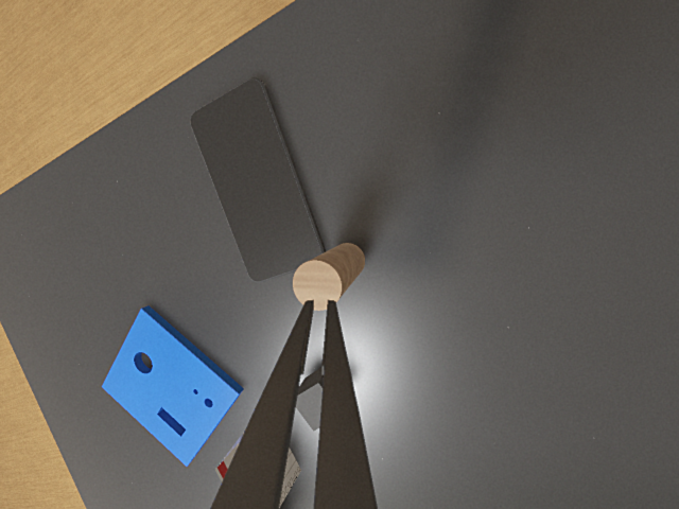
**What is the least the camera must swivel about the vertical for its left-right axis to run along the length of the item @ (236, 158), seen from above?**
70 degrees

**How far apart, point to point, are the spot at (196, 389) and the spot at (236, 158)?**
23.3 cm

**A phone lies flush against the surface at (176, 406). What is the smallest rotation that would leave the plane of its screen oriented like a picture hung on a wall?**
90 degrees

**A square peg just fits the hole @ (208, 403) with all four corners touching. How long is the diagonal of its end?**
1.1 cm

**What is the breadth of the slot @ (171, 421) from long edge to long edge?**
1.3 cm

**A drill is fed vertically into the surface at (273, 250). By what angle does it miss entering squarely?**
0 degrees

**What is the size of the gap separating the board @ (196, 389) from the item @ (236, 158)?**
10.5 cm

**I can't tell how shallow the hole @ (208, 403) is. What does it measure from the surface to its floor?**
0.7 cm

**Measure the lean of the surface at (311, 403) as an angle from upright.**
90 degrees

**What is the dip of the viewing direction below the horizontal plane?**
72 degrees

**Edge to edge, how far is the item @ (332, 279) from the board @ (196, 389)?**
15.9 cm

